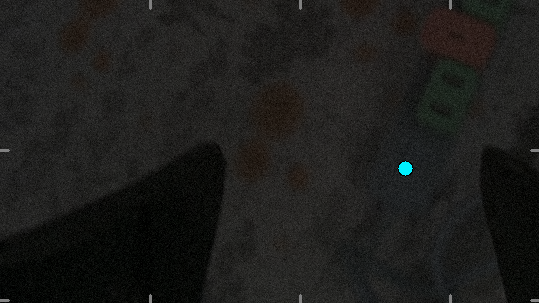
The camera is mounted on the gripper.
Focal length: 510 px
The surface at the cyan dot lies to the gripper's right.
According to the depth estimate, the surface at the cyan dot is thirty-three centimetres from the camera.
